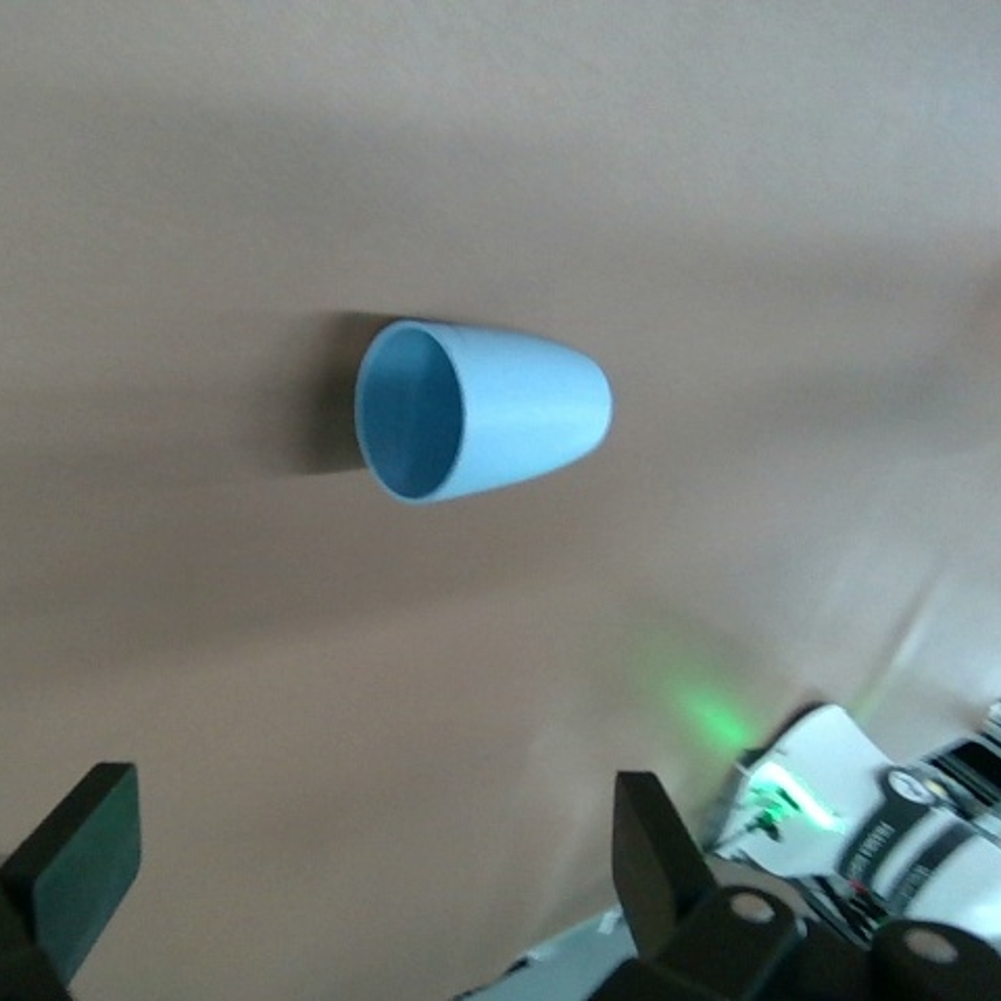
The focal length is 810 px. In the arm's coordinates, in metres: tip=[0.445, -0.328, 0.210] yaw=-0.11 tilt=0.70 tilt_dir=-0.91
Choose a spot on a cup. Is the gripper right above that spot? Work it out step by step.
Cup: at (482, 411)
Going straight down, the gripper lands at: (127, 418)
Gap right in the image ≈ 0.124 m
Gap up in the image ≈ -0.001 m
Image right, in the arm's axes = (cos(yaw), sin(yaw)) = (cos(-0.11), sin(-0.11)) = (0.994, -0.110)
Image up, in the arm's axes = (-sin(yaw), cos(yaw)) = (0.110, 0.994)
Move = gap right · image right + gap up · image up = 0.124 · (0.994, -0.110) + (-0.001) · (0.110, 0.994) = (0.123, -0.015) m
Target = tip + move = (0.445, -0.328) + (0.123, -0.015) = (0.568, -0.343) m
Length of the move = √(0.123² + (-0.015)²) = 0.124 m
Lined up (within 0.02 m)? 0.124 ≥ 0.02, so no
